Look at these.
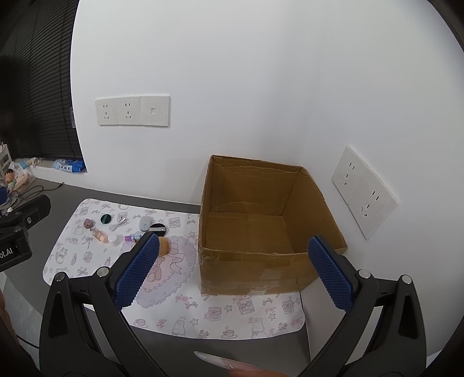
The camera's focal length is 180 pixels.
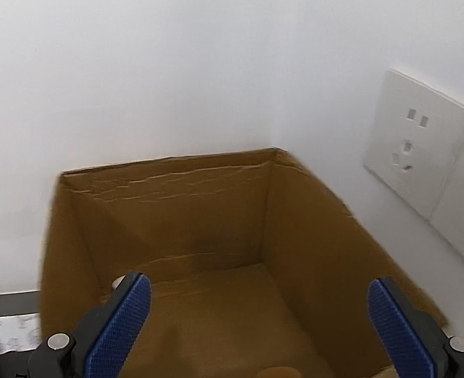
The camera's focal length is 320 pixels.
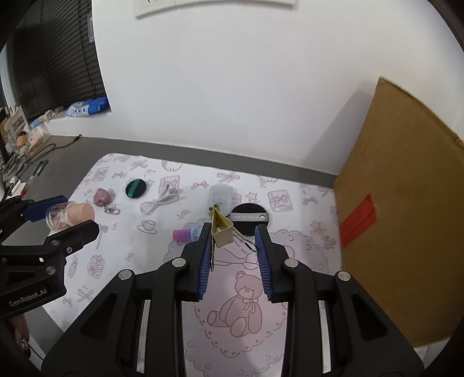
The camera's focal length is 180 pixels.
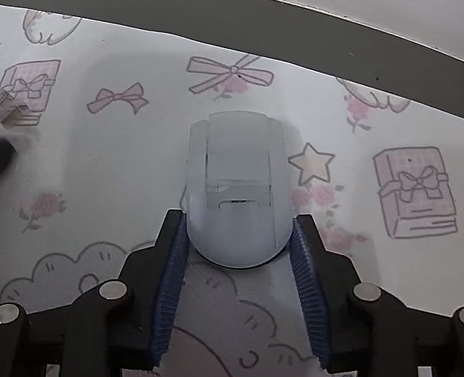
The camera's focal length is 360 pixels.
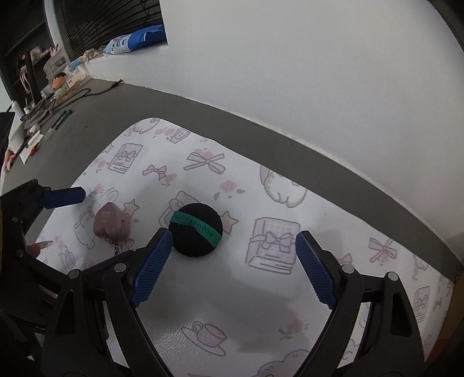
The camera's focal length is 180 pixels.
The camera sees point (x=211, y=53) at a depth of 15.4cm.
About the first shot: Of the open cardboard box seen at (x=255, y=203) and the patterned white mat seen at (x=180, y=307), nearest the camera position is the patterned white mat.
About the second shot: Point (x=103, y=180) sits 34.2cm from the camera.
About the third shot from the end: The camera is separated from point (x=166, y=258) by 22.0cm.
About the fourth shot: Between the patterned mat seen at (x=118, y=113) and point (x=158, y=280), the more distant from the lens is the patterned mat seen at (x=118, y=113).
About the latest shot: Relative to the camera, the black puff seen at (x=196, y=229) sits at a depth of 12.1cm.
